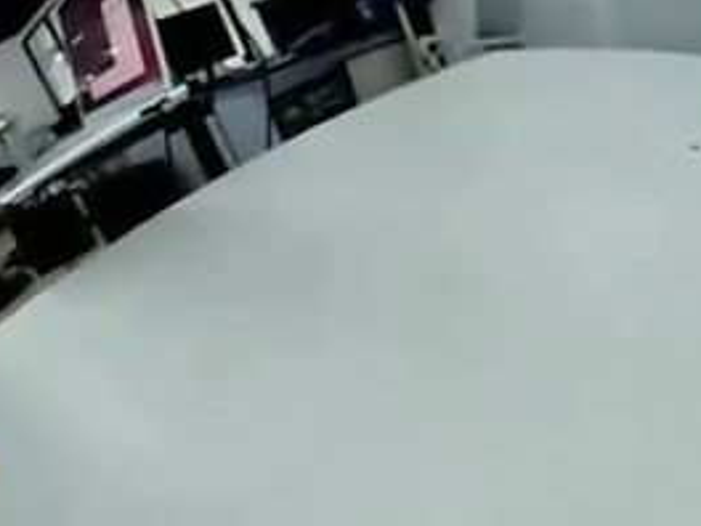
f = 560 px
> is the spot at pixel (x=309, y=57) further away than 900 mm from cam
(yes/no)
yes
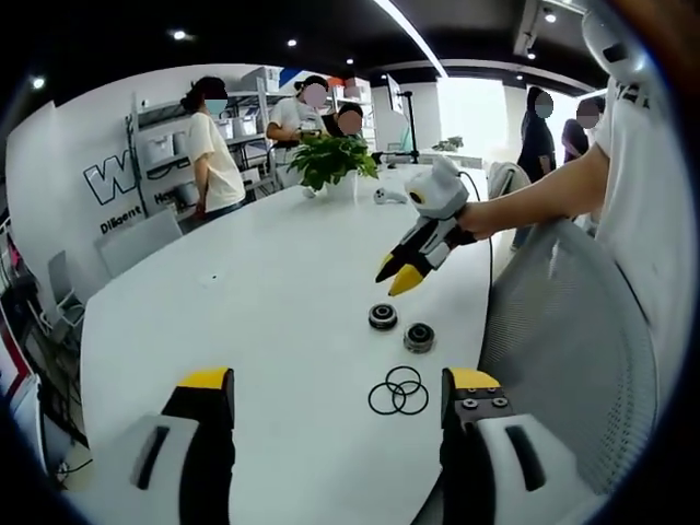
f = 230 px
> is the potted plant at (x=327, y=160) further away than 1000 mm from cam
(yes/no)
no
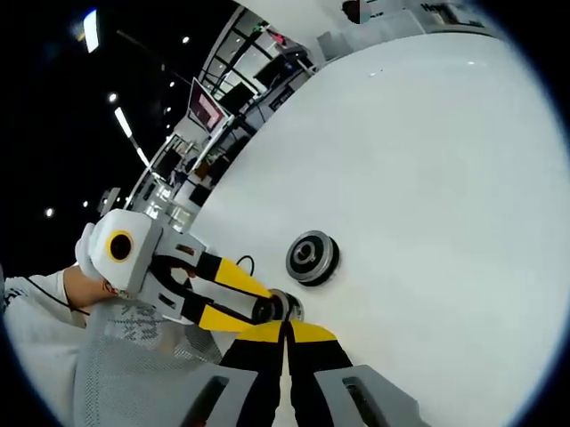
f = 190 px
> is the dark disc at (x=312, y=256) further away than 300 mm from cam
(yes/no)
no
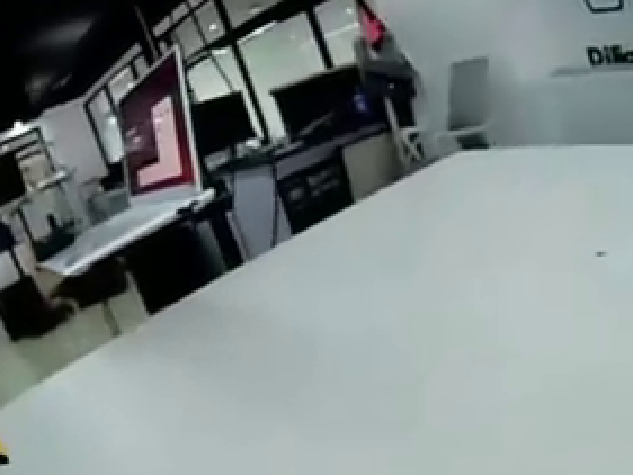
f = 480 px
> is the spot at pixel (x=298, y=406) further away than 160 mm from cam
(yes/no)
yes
